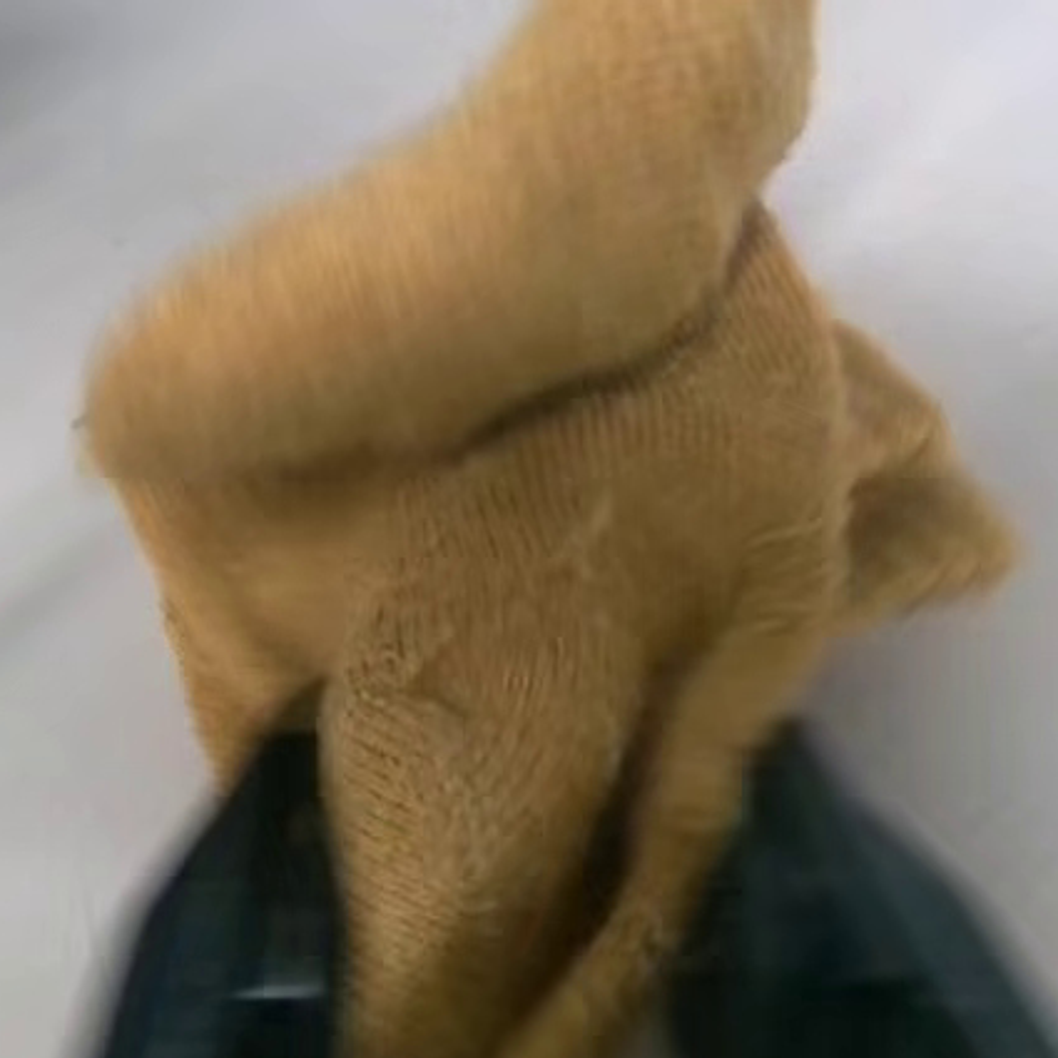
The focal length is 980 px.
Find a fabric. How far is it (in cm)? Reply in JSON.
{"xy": [514, 474], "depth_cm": 6.7}
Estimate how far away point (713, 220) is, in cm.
6.1
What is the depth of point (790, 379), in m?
0.07
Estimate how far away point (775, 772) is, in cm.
6.8
